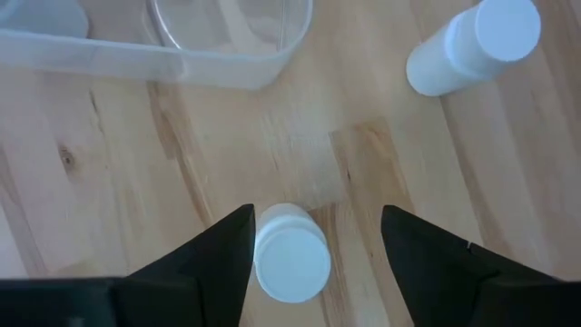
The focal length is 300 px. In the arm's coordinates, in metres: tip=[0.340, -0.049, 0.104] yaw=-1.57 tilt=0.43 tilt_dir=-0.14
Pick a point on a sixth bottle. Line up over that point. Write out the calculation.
Sixth bottle: pixel (290, 262)
Spot straight below the gripper: (298, 203)
Gap right in the image: about -0.008 m
Gap up in the image: about -0.028 m
Image right, in the arm's axes = (cos(yaw), sin(yaw)) = (cos(-1.57), sin(-1.57)) = (0.001, -1.000)
Image up, in the arm's axes = (-sin(yaw), cos(yaw)) = (1.000, 0.001)
Move = gap right * image right + gap up * image up = -0.008 * (0.001, -1.000) + (-0.028) * (1.000, 0.001) = (-0.028, 0.008) m
New position = tip + move = (0.340, -0.049) + (-0.028, 0.008) = (0.312, -0.041) m
Distance to move = sqrt((-0.028)^2 + 0.008^2) = 0.029 m
Lined up already (within 0.02 m)? 0.029 >= 0.02, so no
